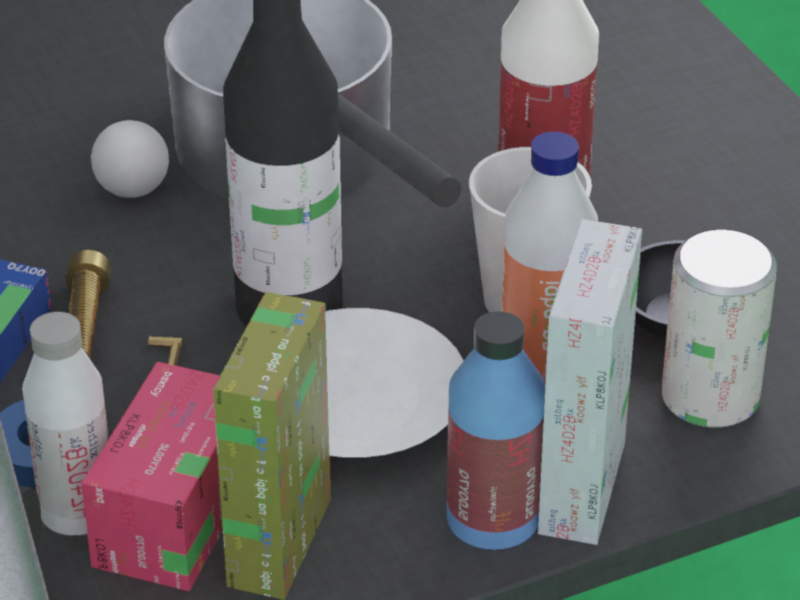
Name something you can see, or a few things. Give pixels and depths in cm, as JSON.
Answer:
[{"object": "ball", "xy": [129, 159], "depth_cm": 173.1}, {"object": "box", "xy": [273, 443], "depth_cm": 137.1}]

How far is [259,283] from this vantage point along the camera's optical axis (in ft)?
5.31

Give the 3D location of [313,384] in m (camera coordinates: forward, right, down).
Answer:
(1.426, -0.052, 0.051)

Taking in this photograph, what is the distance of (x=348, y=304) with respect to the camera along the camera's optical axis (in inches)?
65.92

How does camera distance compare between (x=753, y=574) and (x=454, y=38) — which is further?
(x=753, y=574)

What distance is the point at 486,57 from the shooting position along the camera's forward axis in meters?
1.91

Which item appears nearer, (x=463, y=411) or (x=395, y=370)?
(x=463, y=411)

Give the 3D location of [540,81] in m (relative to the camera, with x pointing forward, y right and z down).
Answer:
(1.659, 0.099, -0.154)

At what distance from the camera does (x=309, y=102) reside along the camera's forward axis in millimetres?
1529

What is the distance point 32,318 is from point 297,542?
0.30m

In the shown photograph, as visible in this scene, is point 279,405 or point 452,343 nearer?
point 279,405

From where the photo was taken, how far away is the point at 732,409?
5.121 ft

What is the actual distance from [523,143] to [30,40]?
1.536ft

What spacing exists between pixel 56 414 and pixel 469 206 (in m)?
0.44

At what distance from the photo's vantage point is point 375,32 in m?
1.81

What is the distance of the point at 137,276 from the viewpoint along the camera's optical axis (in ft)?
5.57

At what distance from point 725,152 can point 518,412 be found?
46.9cm

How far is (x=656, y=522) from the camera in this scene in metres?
1.51
